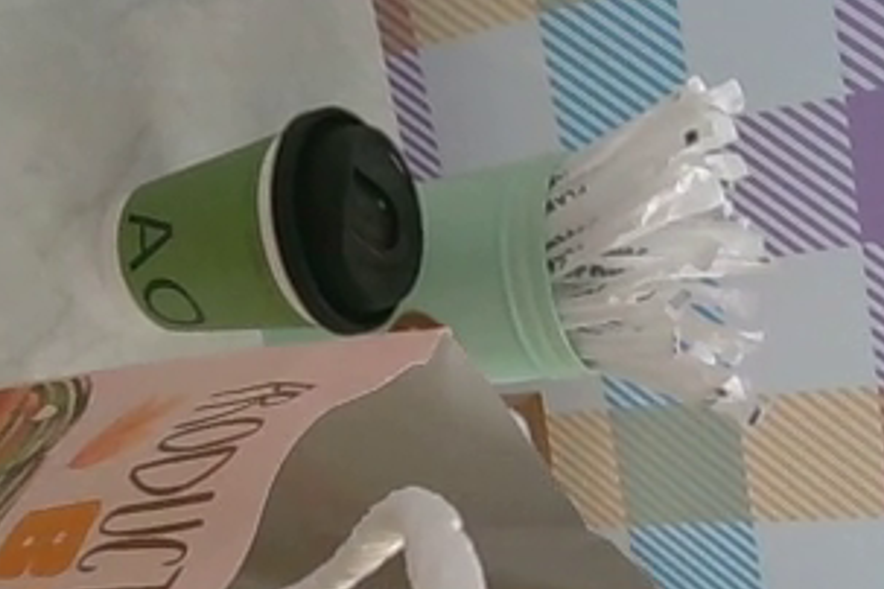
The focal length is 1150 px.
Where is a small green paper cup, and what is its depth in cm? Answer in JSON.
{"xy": [296, 228], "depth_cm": 42.3}
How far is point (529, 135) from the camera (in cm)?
75.9
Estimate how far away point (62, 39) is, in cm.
47.5
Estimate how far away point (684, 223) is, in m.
0.48
